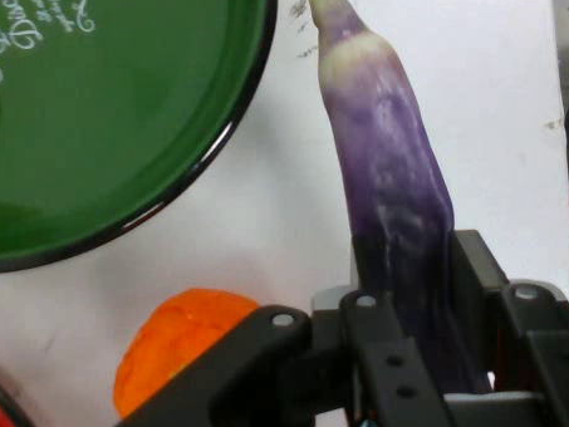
Kindly provide the distance between the point at (383, 389) and the point at (552, 216).
Options: 127 millimeters | 211 millimeters | 580 millimeters | 350 millimeters
Answer:
211 millimeters
Which sits in front relative to the camera, the point at (391, 329) or the point at (373, 73)?
Options: the point at (391, 329) | the point at (373, 73)
Answer:
the point at (391, 329)
Does the gap between the lens and the point at (383, 389) exceed 80 millimeters?
Options: No | Yes
Answer:
Yes
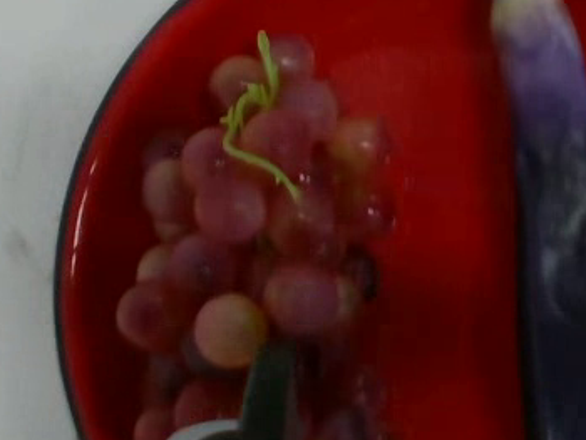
Kindly provide the distance between the point at (556, 174) and the point at (238, 97).
Options: 162 millimeters | 100 millimeters | 262 millimeters
Answer:
100 millimeters
Which sits in front relative to the camera, the point at (238, 97) or the point at (5, 243)?
Options: the point at (5, 243) | the point at (238, 97)
Answer:
the point at (238, 97)
Does the gap between the lens and the point at (82, 163) exceed 200 millimeters?
Options: Yes | No
Answer:
Yes
